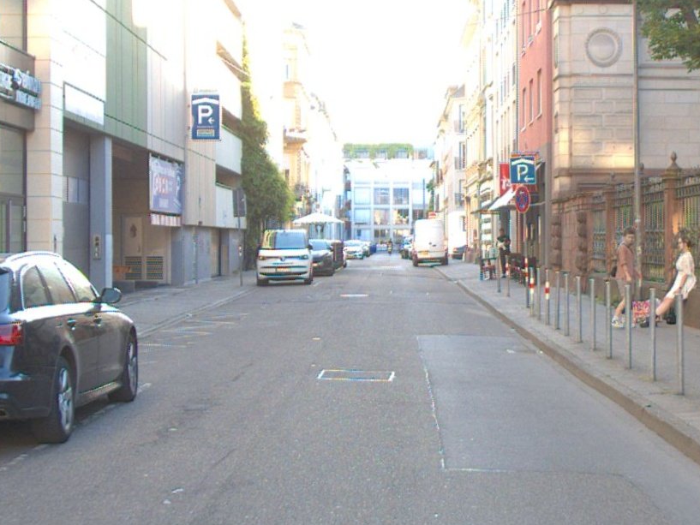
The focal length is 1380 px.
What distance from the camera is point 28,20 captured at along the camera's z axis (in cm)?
2747

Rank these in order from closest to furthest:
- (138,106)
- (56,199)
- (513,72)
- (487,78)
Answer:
(56,199) < (138,106) < (513,72) < (487,78)

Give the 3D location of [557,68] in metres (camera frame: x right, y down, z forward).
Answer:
(6.14, -5.47, 40.54)

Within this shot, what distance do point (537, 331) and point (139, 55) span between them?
61.2ft

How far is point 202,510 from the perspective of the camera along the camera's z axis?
8.08 m

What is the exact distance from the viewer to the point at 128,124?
120ft

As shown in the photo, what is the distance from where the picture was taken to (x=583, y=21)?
130 feet

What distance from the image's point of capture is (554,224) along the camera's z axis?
136 feet

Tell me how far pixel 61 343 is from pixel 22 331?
295 mm

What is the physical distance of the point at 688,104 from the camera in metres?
40.4

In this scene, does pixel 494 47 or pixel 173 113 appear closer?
pixel 173 113

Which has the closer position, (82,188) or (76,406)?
(76,406)

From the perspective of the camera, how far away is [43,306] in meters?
11.1

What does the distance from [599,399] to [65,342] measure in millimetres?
5888

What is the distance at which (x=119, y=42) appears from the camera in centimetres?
3555

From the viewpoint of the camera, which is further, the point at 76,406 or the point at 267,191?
the point at 267,191

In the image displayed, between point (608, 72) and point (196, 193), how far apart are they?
15.8 m

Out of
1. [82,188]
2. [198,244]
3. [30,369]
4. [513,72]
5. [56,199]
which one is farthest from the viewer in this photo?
[513,72]

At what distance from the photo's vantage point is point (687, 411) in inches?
479

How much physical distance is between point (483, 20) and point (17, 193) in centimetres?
4774

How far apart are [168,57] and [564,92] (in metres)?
12.4

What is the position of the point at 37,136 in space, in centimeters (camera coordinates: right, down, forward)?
(-613, -236, 2754)

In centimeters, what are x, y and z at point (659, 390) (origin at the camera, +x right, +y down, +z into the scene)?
(312, 123, 1384)
